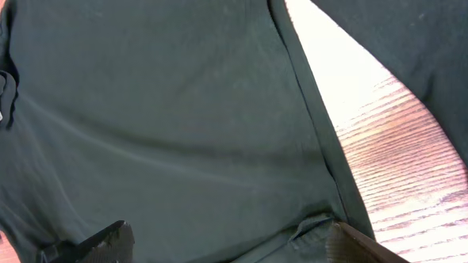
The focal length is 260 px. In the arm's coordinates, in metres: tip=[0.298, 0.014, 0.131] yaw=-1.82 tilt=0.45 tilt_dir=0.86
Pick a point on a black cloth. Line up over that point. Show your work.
Black cloth: pixel (163, 133)
Where the gripper would land: (295, 148)
Error right in the image: about -0.141 m
Error up in the image: about -0.001 m
Image right, in the arm's axes = (cos(yaw), sin(yaw)) = (cos(-1.82), sin(-1.82)) = (-0.247, -0.969)
Image up, in the arm's axes = (-sin(yaw), cos(yaw)) = (0.969, -0.247)
Move = error right * image right + error up * image up = -0.141 * (-0.247, -0.969) + (-0.001) * (0.969, -0.247) = (0.034, 0.137) m
New position = tip + move = (0.298, 0.014) + (0.034, 0.137) = (0.332, 0.151) m
Length of the move = sqrt(0.034^2 + 0.137^2) = 0.141 m
Lined up already (within 0.02 m)? 0.141 >= 0.02, so no
